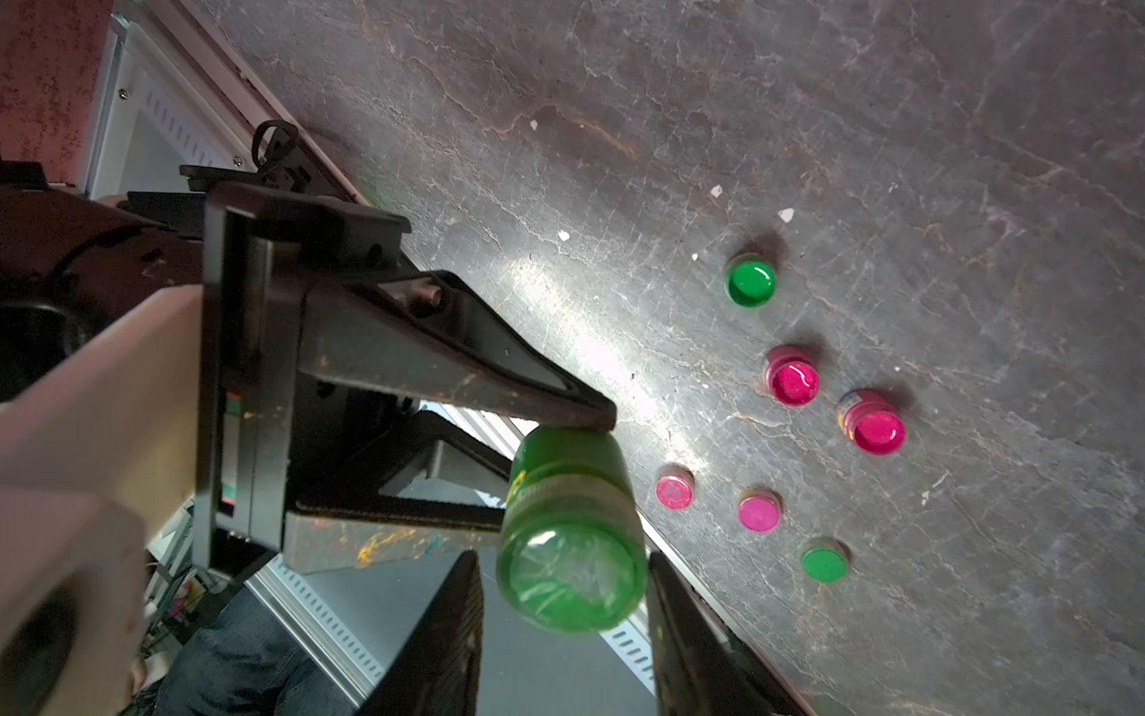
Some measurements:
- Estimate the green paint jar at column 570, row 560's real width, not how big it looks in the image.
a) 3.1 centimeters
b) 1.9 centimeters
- a) 3.1 centimeters
